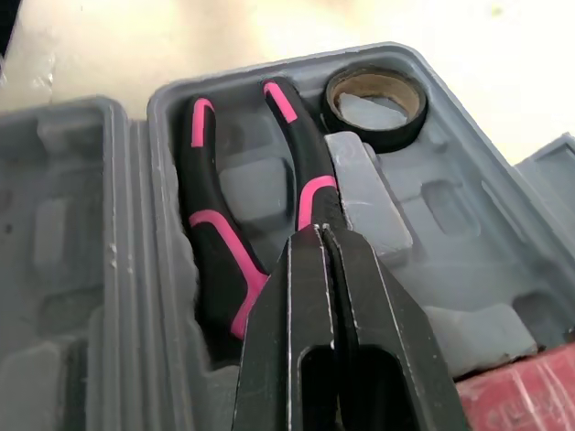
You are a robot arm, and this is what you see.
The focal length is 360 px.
**Question:** Which of these is closer to the viewer: the spot at (69, 32) or the spot at (259, 257)?
[A] the spot at (69, 32) [B] the spot at (259, 257)
**Answer:** B

**Question:** For the spot at (514, 230) and the spot at (551, 361), which is farther from the camera?
[A] the spot at (551, 361) [B] the spot at (514, 230)
**Answer:** B

**Question:** What depth does the camera see the spot at (85, 230) at?
[A] 24.0 centimetres [B] 12.4 centimetres
**Answer:** B

**Question:** the depth at the spot at (145, 132)?
[A] 13.0 centimetres [B] 6.0 centimetres
**Answer:** A

